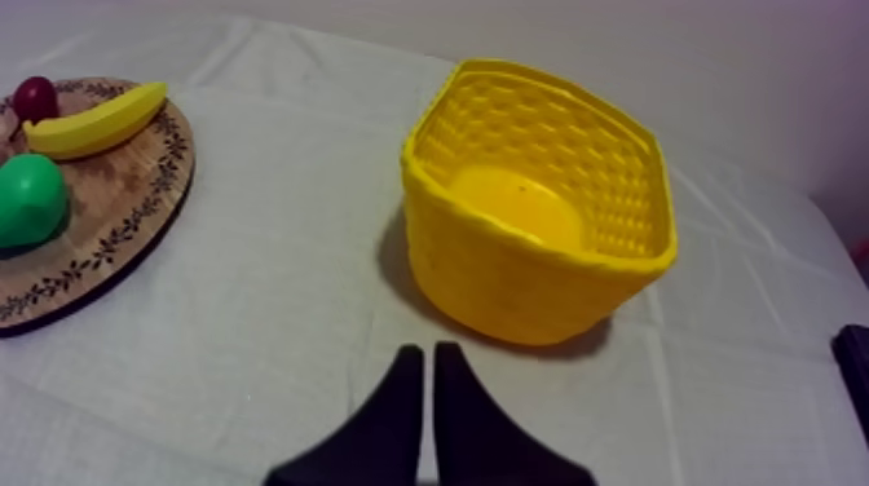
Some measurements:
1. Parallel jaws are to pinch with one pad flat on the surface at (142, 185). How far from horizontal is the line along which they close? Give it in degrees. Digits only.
79
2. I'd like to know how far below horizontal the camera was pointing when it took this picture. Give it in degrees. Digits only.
44
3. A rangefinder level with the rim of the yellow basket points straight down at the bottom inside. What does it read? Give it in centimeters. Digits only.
10
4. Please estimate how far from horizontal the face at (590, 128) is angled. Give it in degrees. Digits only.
84
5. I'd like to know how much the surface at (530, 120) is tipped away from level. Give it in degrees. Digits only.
84
